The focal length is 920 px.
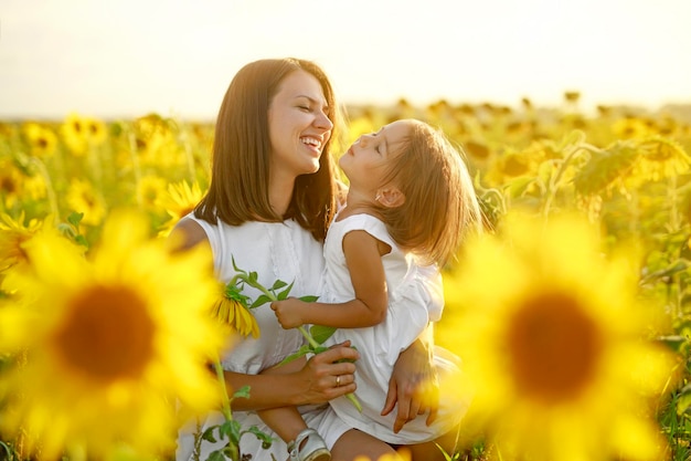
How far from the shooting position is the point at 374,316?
1.65 meters

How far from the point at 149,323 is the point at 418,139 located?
1072 millimetres

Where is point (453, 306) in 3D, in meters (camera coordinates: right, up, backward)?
(0.22, -0.16, -1.89)

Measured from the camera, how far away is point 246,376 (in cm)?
178

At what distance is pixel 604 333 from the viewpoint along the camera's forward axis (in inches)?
27.9

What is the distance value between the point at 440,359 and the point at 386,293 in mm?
174

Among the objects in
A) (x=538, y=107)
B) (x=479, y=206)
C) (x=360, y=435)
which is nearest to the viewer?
(x=360, y=435)

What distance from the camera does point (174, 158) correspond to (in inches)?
159

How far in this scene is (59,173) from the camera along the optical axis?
6.23 metres

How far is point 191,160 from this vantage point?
2783 mm

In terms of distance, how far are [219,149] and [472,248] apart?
4.55ft

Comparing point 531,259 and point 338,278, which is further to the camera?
point 338,278

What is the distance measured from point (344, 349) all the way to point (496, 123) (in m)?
5.85

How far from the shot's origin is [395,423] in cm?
159

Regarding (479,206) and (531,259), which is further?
(479,206)

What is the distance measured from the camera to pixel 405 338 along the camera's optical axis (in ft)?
5.47

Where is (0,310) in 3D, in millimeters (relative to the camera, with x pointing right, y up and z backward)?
(-323, -74, -859)

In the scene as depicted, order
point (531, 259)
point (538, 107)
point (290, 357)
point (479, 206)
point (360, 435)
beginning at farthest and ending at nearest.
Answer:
1. point (538, 107)
2. point (479, 206)
3. point (360, 435)
4. point (290, 357)
5. point (531, 259)

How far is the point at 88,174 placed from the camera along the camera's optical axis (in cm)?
619

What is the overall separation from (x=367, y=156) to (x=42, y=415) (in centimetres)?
105

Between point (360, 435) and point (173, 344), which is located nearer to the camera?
point (173, 344)

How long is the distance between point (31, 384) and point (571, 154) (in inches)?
54.0

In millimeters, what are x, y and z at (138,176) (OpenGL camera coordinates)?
(-858, 224, -3803)
